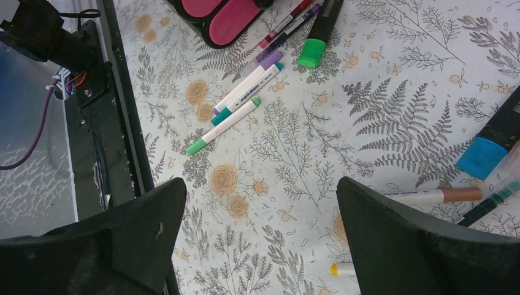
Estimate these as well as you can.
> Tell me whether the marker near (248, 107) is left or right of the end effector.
The marker near (248, 107) lies to the gripper's left.
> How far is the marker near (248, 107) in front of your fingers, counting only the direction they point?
The gripper's remaining advance to be level with the marker near (248, 107) is 189 mm.
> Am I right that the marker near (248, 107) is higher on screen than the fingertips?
Yes.
